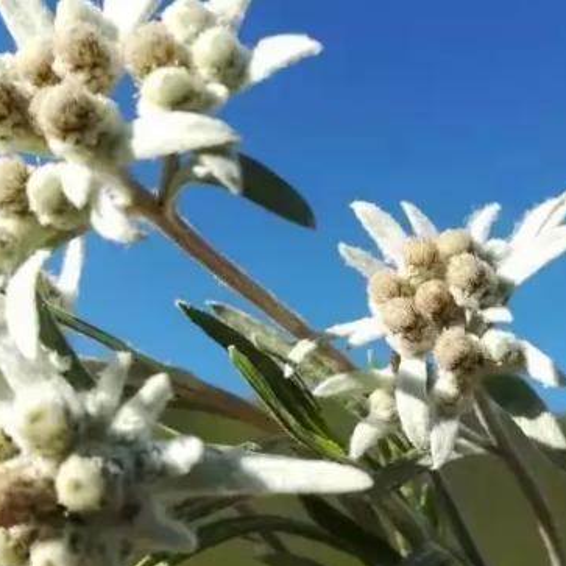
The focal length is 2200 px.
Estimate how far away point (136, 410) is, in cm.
29.0
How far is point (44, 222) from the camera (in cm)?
31.1
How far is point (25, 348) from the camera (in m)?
0.294
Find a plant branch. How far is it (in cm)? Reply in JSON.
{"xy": [228, 272], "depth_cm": 33.0}
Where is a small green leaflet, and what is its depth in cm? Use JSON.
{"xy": [272, 192], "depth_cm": 32.0}
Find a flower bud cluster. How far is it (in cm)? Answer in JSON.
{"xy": [56, 92], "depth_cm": 30.2}
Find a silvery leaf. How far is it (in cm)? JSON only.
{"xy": [265, 476], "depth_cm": 29.3}
